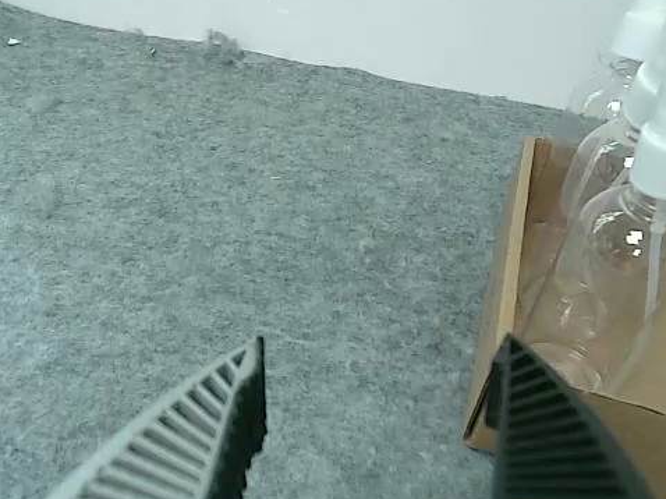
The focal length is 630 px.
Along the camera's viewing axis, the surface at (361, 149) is 18 inches out.
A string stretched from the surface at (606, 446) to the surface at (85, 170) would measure 15 inches.
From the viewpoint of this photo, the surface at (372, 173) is 17 inches away.
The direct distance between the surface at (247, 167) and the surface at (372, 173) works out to 3 inches.
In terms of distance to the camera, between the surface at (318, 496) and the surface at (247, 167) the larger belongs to the surface at (247, 167).
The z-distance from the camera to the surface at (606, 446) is 4 inches.
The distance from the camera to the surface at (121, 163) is 16 inches.
